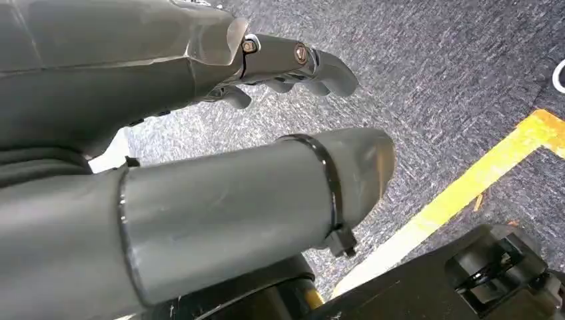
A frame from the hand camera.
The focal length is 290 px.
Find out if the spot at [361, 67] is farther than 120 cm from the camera No
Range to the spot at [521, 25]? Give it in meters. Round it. The depth is 0.50 m.
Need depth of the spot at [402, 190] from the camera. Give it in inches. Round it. I'd say 24 in.
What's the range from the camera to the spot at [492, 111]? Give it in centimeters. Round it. The spot at [492, 111] sits about 52 cm away.
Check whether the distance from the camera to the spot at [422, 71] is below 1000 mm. Yes
